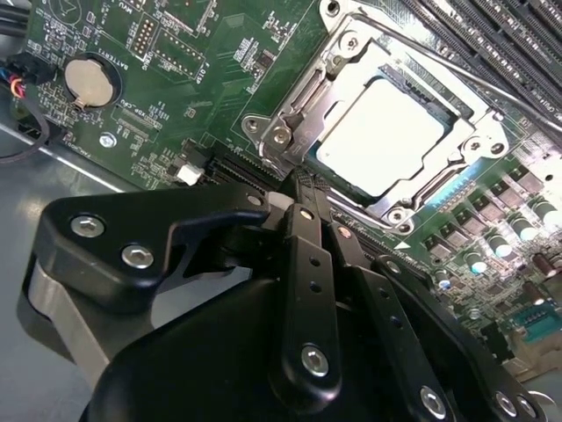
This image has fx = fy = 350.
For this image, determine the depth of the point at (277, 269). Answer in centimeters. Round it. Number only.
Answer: 10
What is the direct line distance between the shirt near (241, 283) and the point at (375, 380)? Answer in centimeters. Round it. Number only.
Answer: not in frame
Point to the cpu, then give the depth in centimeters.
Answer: (393, 132), 14 centimeters
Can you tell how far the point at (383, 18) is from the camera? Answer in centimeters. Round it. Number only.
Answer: 13
